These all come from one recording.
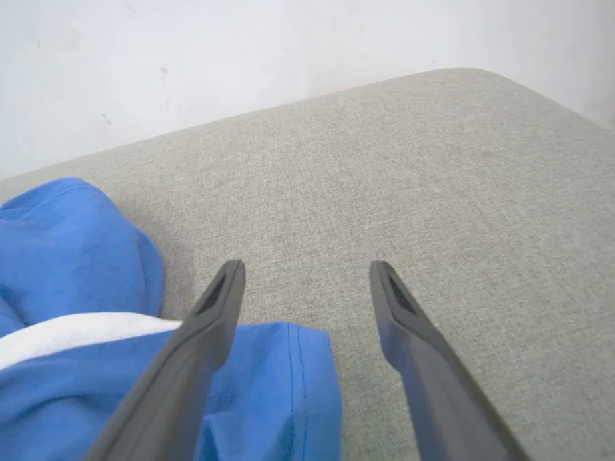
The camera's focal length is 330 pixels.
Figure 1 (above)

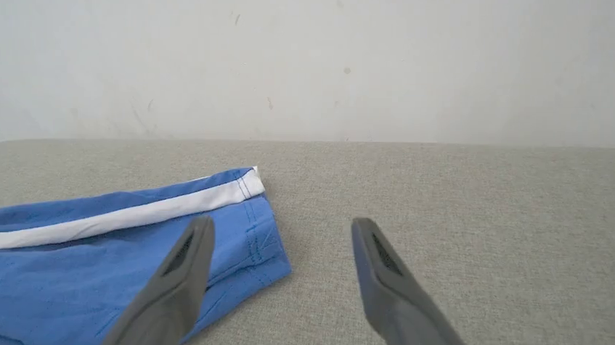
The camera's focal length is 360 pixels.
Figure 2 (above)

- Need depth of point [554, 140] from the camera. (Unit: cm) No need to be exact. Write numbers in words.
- Fifty-one centimetres.
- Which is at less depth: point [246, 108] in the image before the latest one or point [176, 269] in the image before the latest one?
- Point [176, 269] in the image before the latest one.
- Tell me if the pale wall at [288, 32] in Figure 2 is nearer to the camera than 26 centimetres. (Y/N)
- N.
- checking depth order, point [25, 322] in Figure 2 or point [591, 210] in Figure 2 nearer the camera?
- Point [25, 322] in Figure 2.
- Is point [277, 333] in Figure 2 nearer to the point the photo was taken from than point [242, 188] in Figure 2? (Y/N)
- Y.
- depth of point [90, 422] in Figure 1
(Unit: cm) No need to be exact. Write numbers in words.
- Twelve centimetres.
